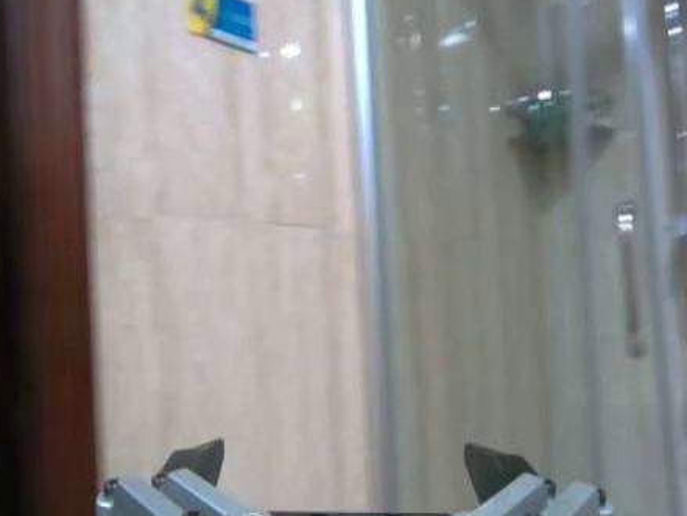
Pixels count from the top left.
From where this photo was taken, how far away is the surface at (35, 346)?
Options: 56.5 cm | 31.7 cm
56.5 cm
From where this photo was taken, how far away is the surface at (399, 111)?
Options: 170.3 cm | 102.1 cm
102.1 cm
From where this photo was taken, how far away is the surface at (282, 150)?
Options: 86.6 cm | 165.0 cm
86.6 cm
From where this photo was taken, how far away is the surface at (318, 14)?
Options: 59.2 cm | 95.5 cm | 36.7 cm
95.5 cm
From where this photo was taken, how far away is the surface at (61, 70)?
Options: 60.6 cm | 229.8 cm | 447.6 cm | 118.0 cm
60.6 cm
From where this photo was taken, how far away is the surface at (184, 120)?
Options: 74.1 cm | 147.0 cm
74.1 cm
